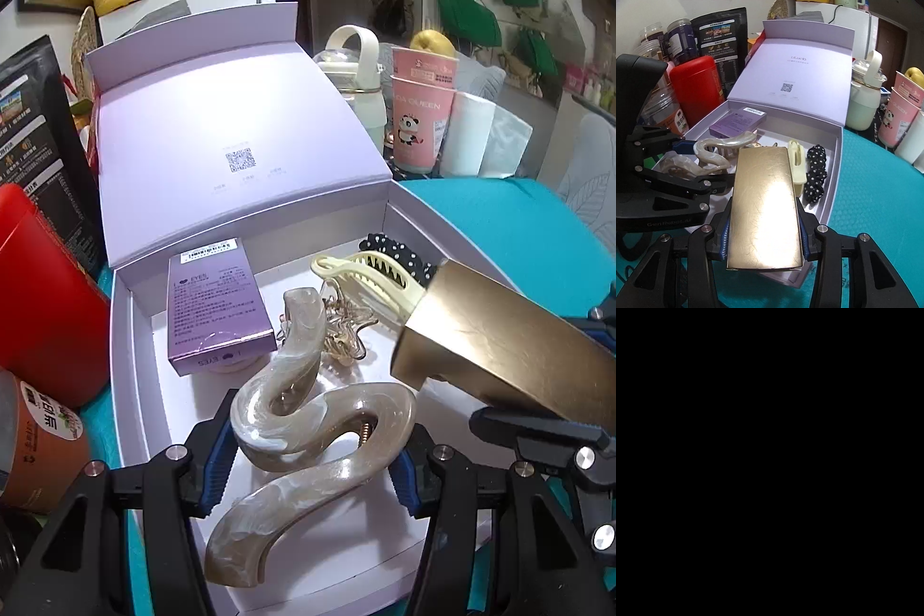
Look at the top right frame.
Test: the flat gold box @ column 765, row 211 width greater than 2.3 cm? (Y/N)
Y
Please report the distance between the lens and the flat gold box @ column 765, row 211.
The depth of the flat gold box @ column 765, row 211 is 9.0 cm.
